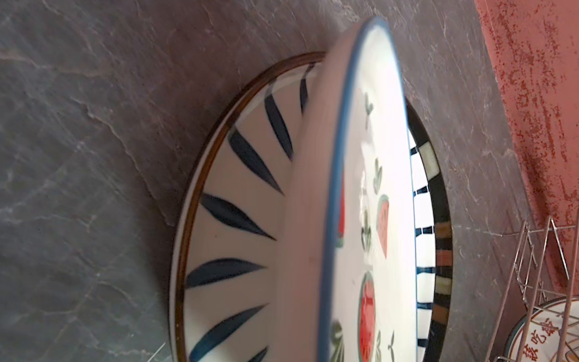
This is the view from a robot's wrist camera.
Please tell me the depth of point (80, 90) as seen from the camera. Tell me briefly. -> In this image, the depth of point (80, 90) is roughly 0.140 meters.
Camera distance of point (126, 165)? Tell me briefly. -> Point (126, 165) has a depth from the camera of 0.148 meters.
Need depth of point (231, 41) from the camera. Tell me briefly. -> In camera coordinates, point (231, 41) has a depth of 0.186 meters.
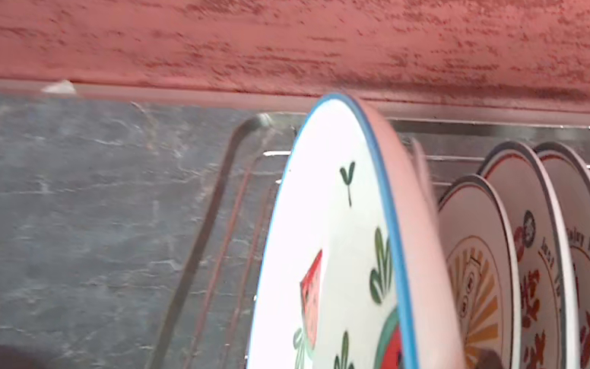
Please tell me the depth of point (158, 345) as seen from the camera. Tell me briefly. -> In this image, the depth of point (158, 345) is roughly 0.433 meters.
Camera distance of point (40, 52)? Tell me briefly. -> Point (40, 52) has a depth from the camera of 0.588 meters.
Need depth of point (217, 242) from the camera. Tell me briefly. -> In camera coordinates, point (217, 242) has a depth of 0.465 meters.
